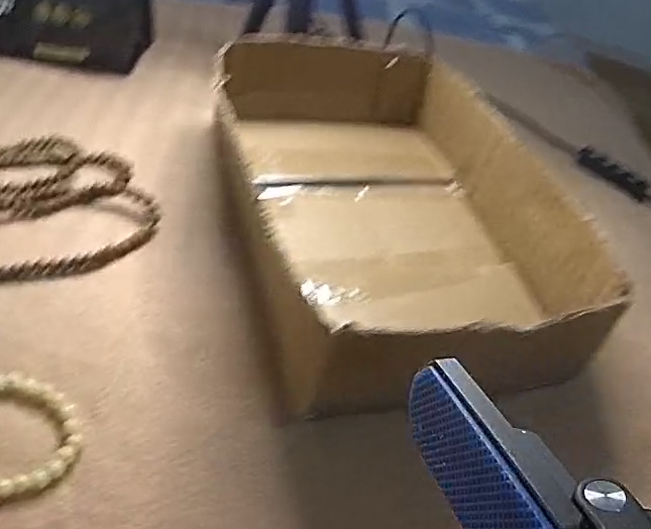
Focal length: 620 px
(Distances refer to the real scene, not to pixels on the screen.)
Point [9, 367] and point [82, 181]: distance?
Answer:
around 14.5 cm
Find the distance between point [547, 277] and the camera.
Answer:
around 34.1 cm
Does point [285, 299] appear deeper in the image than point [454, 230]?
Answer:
no
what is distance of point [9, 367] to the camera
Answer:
around 24.9 cm
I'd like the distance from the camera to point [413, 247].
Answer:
around 36.7 cm
